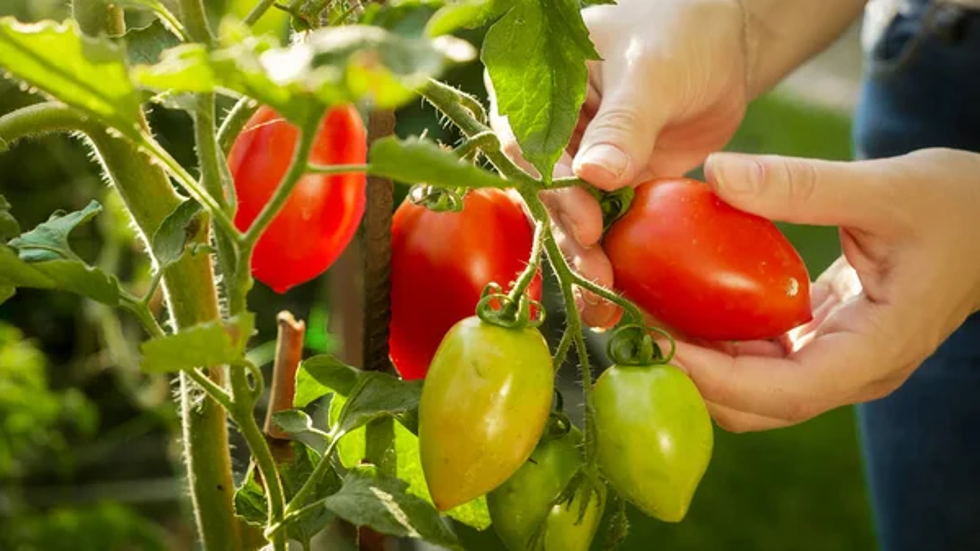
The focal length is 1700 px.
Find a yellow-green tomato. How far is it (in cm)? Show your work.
Location: (482, 409)
Endpoints: (445, 509), (510, 329)
Size in the image = √((510 − 445)² + (509 − 329)²) = 191 px
True size ≈ 6.4 cm
Depth = focal length × true size / size in the image = 1700 × 6.4 / 191 = 57.0 cm
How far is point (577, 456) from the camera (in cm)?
60.8
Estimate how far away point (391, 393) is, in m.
0.589
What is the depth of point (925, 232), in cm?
81.5
